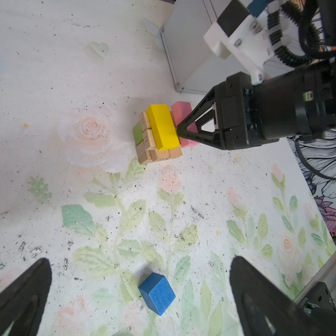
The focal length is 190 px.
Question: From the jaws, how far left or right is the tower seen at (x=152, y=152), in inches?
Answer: To be in line with the tower seen at (x=152, y=152), the fingertips should slide 0.7 inches right.

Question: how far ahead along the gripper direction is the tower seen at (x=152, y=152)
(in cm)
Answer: In the gripper's forward direction, the gap from the tips to the tower seen at (x=152, y=152) measures 19.8 centimeters.

